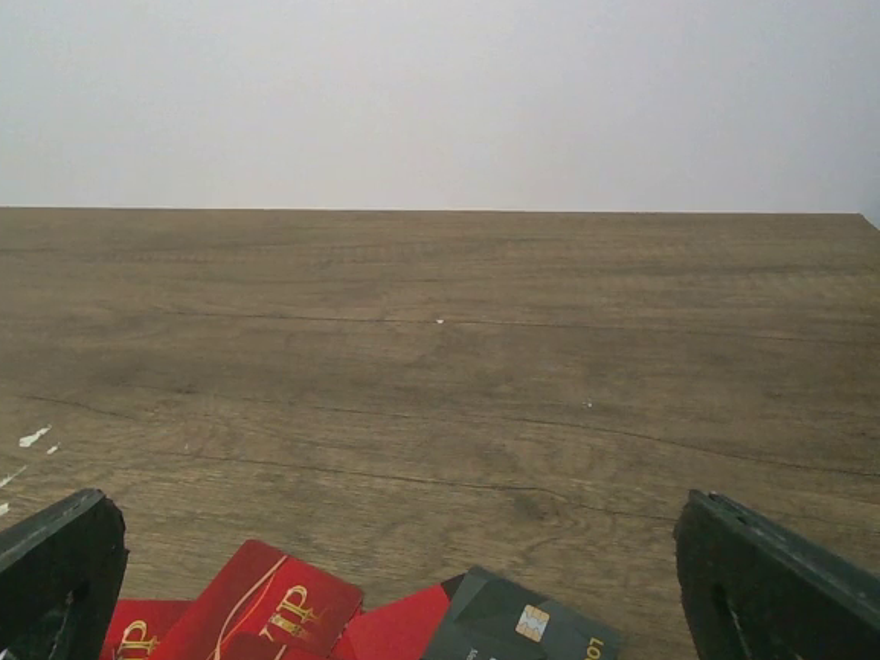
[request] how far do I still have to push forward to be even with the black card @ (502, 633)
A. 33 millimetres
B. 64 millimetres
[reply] B.
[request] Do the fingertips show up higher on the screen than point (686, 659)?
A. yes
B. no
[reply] A.
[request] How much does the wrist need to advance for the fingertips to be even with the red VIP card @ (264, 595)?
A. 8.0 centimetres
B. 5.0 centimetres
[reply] A.
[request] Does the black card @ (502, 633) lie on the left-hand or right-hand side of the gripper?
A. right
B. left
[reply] A.
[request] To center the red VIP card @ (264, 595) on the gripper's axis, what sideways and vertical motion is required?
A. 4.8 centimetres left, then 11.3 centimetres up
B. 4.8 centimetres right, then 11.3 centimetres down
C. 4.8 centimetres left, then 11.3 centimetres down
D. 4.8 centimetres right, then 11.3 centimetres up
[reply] C.
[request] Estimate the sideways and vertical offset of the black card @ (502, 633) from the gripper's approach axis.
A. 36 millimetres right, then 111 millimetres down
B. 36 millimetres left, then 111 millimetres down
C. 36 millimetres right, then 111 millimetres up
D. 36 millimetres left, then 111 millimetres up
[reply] A.
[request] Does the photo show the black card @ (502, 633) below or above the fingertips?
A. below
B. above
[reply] A.
